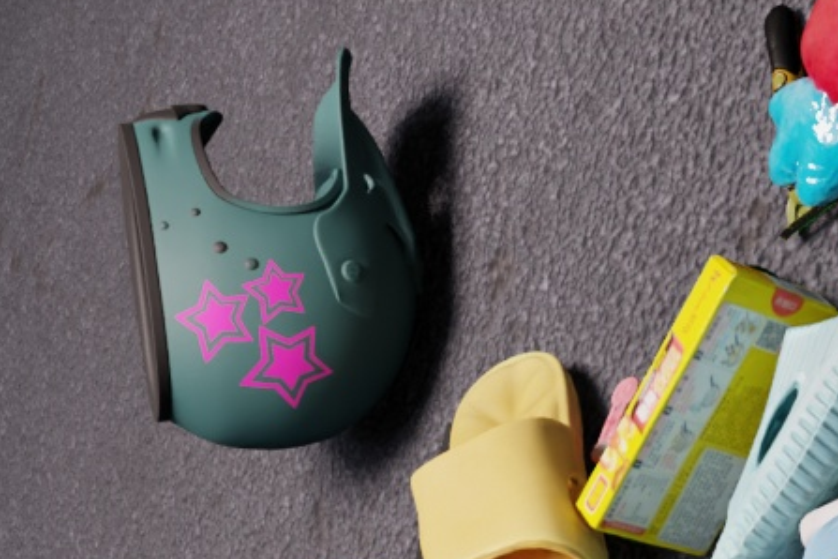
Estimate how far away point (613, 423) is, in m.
0.967
